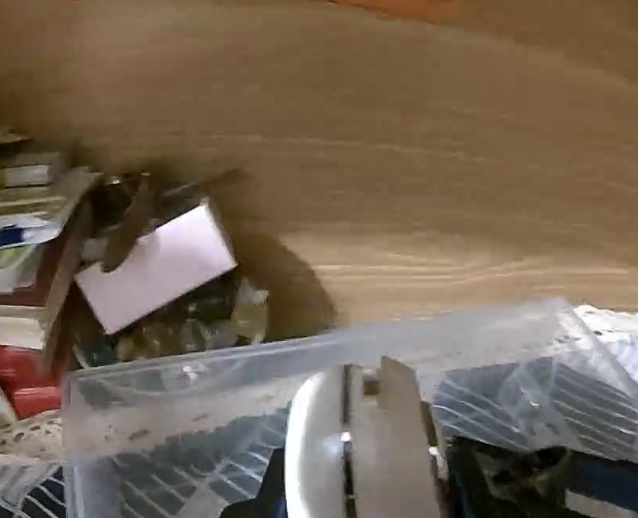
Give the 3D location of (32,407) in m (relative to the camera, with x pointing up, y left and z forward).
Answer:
(-0.065, 0.143, 0.201)

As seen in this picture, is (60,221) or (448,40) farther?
(448,40)

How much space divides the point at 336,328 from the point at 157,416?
0.17 m

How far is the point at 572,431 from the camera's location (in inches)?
9.65

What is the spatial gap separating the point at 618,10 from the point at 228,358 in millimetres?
306

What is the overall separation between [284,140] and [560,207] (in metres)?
0.21

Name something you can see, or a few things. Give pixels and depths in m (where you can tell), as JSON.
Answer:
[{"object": "clear plastic bin", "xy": [155, 430]}, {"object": "tabletop", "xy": [455, 161], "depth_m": 0.298}]

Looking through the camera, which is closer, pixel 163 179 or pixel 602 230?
pixel 163 179

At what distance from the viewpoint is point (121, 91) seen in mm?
235

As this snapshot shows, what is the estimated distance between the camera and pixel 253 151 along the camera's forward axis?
272 mm

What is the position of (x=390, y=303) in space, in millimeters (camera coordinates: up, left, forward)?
(-32, -53, 356)

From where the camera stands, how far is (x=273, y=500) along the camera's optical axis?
9.3 cm

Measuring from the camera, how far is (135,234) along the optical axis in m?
0.20

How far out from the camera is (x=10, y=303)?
0.17m

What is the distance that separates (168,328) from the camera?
0.753ft

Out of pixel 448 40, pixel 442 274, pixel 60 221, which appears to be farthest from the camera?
pixel 442 274

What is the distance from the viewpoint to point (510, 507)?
81 millimetres

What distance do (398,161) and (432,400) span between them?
14.6 centimetres
